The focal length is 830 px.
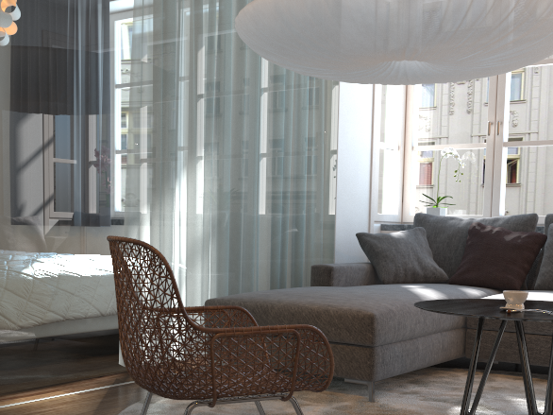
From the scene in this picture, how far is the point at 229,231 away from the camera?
4608mm

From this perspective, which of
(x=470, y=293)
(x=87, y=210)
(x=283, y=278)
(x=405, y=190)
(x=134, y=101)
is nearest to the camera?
(x=87, y=210)

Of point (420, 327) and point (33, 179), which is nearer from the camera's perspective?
point (33, 179)

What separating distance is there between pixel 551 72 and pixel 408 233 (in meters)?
60.2

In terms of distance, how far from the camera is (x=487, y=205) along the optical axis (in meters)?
5.91

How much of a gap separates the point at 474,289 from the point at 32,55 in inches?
106

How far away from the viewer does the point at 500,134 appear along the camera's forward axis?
5.89m

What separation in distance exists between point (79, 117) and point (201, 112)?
831 millimetres

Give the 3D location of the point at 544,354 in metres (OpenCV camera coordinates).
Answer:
(1.34, 0.73, 4.11)

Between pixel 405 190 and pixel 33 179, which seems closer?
pixel 33 179

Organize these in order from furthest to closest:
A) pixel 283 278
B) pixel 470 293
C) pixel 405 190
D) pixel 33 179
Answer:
1. pixel 405 190
2. pixel 283 278
3. pixel 470 293
4. pixel 33 179

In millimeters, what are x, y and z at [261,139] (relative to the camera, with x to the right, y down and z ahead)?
(-83, -381, 4851)

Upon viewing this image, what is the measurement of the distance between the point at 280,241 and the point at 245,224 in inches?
14.2

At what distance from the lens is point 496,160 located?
589cm

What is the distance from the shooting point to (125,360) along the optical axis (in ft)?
9.16

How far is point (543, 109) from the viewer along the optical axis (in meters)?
62.0

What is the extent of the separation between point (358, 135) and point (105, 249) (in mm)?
2419

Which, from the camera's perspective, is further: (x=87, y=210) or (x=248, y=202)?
(x=248, y=202)

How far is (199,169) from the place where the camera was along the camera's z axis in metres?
4.40

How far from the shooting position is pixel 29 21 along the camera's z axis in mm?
3539

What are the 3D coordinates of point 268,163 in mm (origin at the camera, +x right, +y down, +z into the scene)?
(-46, -251, 4903)

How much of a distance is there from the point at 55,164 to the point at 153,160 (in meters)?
0.61

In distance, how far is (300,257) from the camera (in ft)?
17.0
